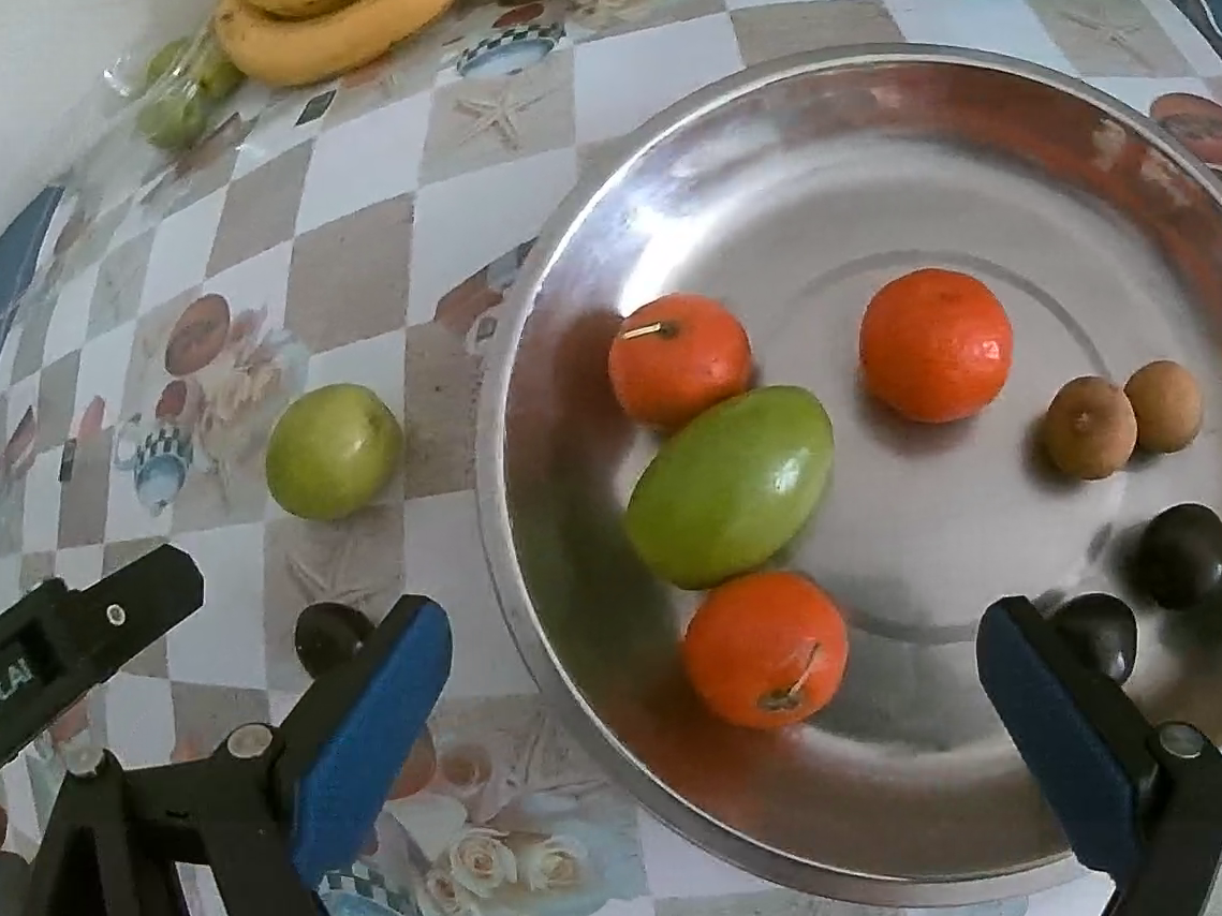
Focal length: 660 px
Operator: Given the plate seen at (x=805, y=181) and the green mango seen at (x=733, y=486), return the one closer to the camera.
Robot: the green mango
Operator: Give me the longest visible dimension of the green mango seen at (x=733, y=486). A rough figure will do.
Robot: 5 cm
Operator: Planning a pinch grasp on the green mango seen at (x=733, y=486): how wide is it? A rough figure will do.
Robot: 3 cm
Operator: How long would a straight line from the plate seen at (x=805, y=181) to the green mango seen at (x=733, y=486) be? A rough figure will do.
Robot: 11 cm
